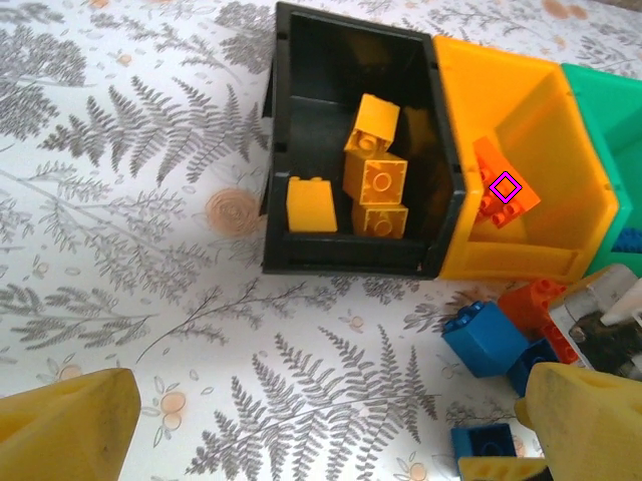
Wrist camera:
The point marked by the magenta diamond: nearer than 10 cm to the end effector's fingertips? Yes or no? No.
